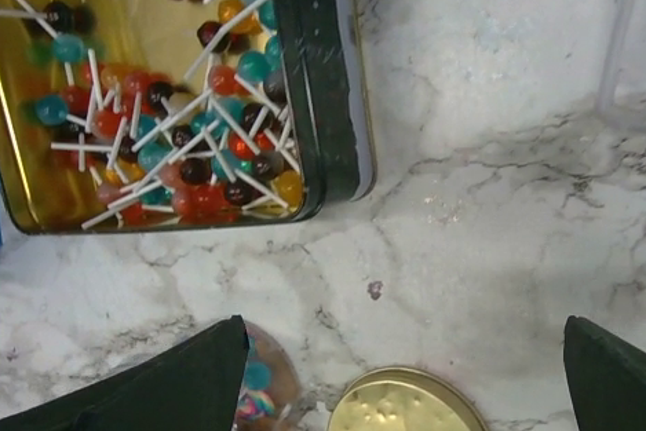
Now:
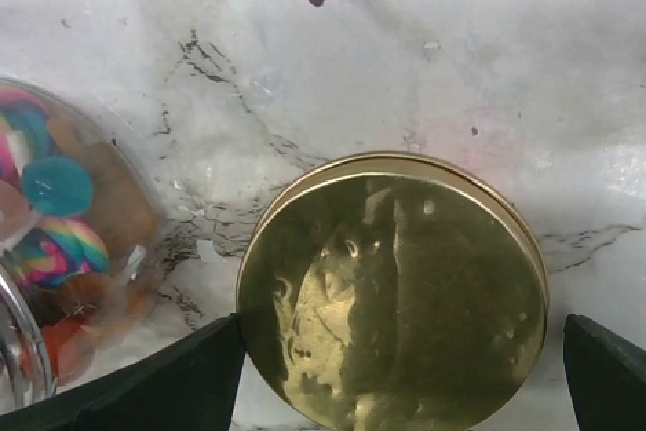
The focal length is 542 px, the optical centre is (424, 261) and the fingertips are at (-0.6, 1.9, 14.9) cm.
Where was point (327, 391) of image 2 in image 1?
out of view
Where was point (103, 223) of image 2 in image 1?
[273, 391]
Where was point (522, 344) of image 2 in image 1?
out of view
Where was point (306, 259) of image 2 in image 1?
[364, 422]
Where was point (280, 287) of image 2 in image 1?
[348, 430]
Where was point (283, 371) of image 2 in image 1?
out of view
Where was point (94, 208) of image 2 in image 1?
[270, 385]
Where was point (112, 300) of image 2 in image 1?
[273, 429]
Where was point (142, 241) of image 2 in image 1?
[291, 400]
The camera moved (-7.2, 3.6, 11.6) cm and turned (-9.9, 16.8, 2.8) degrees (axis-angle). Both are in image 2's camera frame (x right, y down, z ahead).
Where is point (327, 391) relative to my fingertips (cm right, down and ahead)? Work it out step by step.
Same point in image 1: out of view, so can't triangulate
Depth ≈ 14.8 cm
Right of the camera = (x - centre x) · depth / focal length = (327 - 424) · 14.8 / 542 = -2.6 cm
Down from the camera = (y - centre y) · depth / focal length = (391 - 261) · 14.8 / 542 = 3.5 cm
Offset = (right, down, depth) - fingertips = (-2.6, 3.5, 14.8) - (-0.6, 1.9, 14.9) = (-2.0, 1.6, -0.1) cm
Would the fingertips close on that exact spot? maybe
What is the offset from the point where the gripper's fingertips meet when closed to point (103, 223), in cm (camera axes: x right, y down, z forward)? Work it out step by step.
Same point in image 1: (273, 391)
Lens distortion: small
Corrected for the turn = (273, 391) rotated by (9.9, -16.8, -2.8) degrees = (93, 317)
Shift in y = 317 - 223 = 94 px
Pixels from centre = 317 - 261 = 56 px
Depth = (focal length · move down - pixels from centre · move ahead) / shift = (542 · 3.6 - 56 · 11.6) / 94 = (1951.2 - 649.6) / 94 = 1301.6 / 94 = 13.8 cm
Right of the camera = (x - centre x) · depth / focal length = (103 - 424) · 13.8 / 542 = -8.2 cm
Down from the camera = (y - centre y) · depth / focal length = (223 - 261) · 13.8 / 542 = -1.0 cm
Offset = (right, down, depth) - fingertips = (-8.2, -1.0, 13.8) - (-0.6, 1.9, 14.9) = (-7.6, -2.9, -1.1) cm
Would the fingertips close on that exact spot? no
